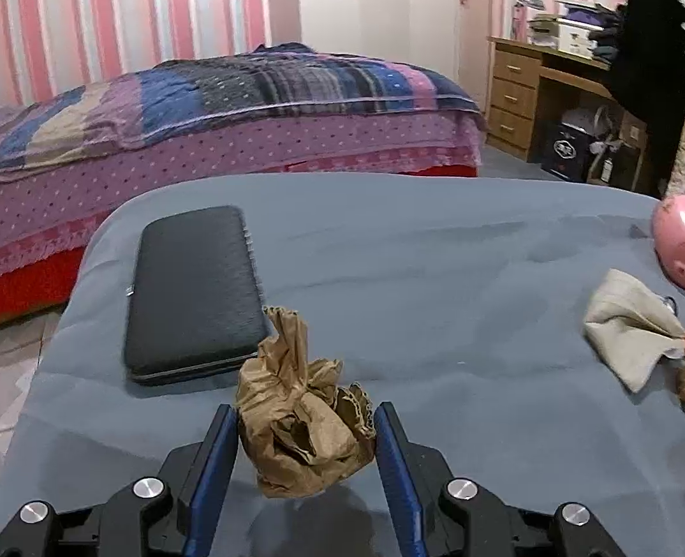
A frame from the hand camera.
Straight-line distance, the table @ 432,270 to the spot at pixel 20,315? I need it in cm. About 124.8 centimeters.
the camera and the spot at pixel 469,128 more than 270 centimeters apart? No
What is the depth value of the crumpled paper wad @ 304,423? I need it in cm. It's 9.8 centimeters away.
